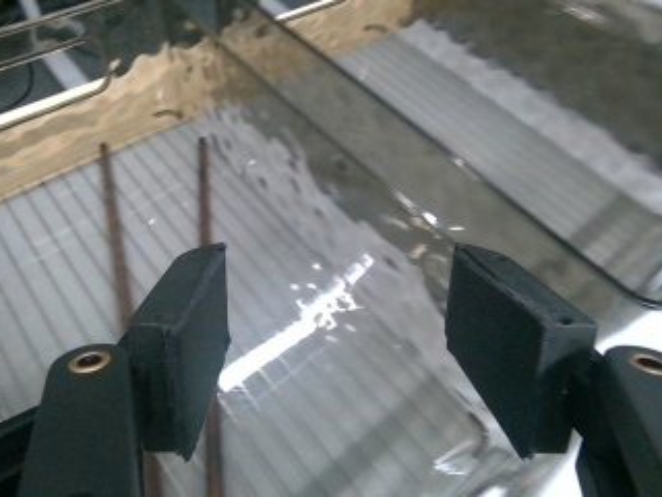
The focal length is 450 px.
- Give me the range from the camera to the point at (236, 334).
[a] 0.41m [b] 0.58m [c] 0.20m [d] 0.28m
- c
- Is the point at (557, 77) less than 0.2m from the camera?
[a] No [b] Yes
- a
- Is it the point at (79, 139) or the point at (230, 367) that's closer to the camera?
[a] the point at (230, 367) [b] the point at (79, 139)
- a
- Work out how far the point at (418, 52) is from the camera's viewpoint.
[a] 0.34m [b] 0.19m
- a
- Looking at this photo, what's the depth of the point at (116, 232)?
[a] 0.12m [b] 0.22m
- b
- How far are the point at (418, 52) and the point at (116, 232) from each other?
[a] 0.26m [b] 0.16m
- a
